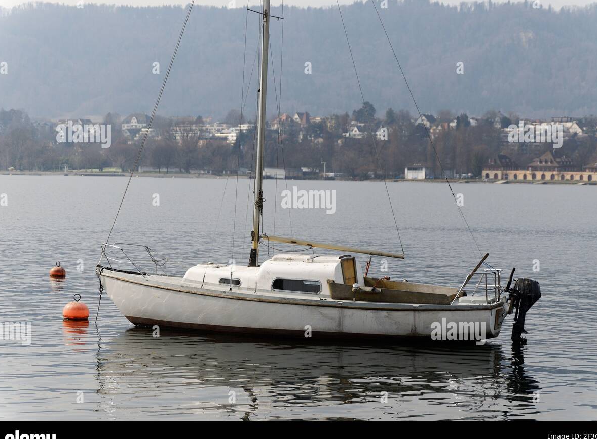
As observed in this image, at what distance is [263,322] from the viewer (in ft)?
88.9

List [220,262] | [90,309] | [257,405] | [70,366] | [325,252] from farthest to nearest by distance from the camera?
[325,252], [220,262], [90,309], [70,366], [257,405]

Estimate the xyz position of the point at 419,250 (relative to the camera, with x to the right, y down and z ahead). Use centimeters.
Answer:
(909, 235, 6351)

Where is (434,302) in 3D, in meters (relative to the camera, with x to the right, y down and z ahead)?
(4.34, 2.66, 27.16)

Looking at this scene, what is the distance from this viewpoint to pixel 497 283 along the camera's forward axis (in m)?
27.4

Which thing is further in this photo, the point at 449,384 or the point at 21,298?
the point at 21,298

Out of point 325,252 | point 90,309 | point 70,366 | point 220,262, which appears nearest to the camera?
point 70,366

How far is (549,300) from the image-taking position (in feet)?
128

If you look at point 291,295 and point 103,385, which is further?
point 291,295

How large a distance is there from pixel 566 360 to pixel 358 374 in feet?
23.0

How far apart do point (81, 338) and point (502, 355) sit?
13.9 m

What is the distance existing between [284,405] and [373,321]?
20.8ft

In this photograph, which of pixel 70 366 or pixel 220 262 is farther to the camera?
pixel 220 262

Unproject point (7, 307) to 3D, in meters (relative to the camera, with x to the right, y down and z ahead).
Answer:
(-11.80, 3.56, 34.63)

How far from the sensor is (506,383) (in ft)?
76.5

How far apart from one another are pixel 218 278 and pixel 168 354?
10.5ft

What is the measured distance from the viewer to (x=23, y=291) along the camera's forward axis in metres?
39.1

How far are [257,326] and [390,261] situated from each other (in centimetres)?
2883

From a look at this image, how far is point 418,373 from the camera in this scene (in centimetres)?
2392

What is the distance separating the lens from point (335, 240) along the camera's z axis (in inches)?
2902

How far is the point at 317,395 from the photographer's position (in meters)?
21.7

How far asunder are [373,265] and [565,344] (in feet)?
79.6

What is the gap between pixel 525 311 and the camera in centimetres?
2780
